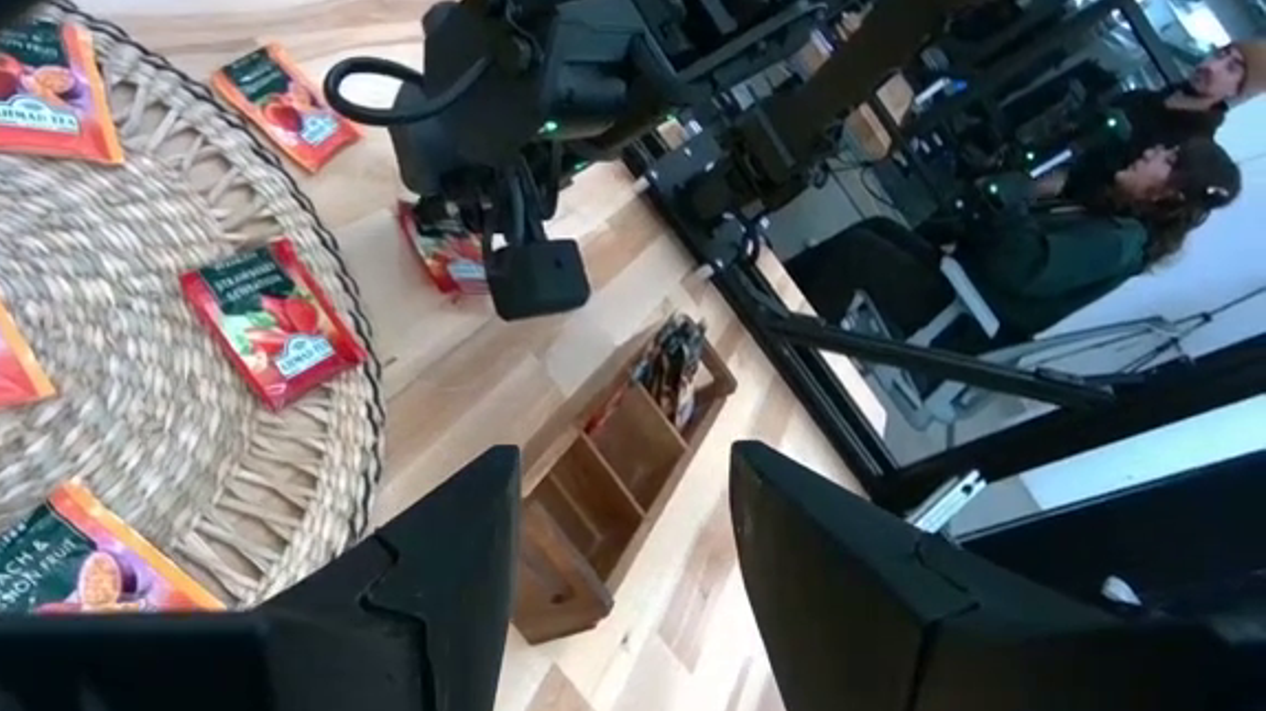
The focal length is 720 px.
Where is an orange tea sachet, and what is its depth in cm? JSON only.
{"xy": [20, 95], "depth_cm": 30.5}
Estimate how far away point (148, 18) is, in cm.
38.6
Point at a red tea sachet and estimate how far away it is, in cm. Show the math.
Position in the image: (260, 302)
Edges: (231, 258), (316, 384)
Size in the image = sqrt((316 - 231)^2 + (384 - 258)^2) = 152 px
Physical size: about 7.3 cm
Depth = focal length * physical size / size in the image = 720 * 7.3 / 152 = 34.6 cm
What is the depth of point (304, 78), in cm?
44.9
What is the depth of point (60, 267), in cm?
29.0
